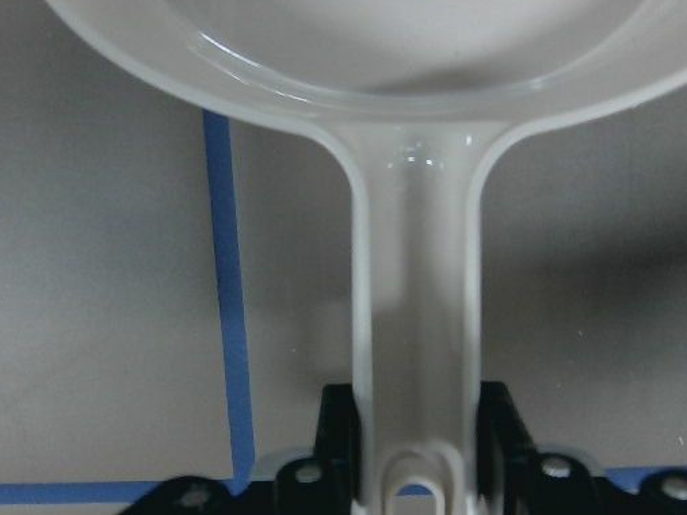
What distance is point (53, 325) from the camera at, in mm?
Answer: 261
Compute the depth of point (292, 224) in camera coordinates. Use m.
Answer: 0.249
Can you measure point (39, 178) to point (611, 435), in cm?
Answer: 25.0
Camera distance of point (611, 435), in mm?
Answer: 254
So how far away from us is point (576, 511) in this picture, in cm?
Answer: 9.3
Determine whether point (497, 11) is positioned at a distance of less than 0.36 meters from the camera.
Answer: yep
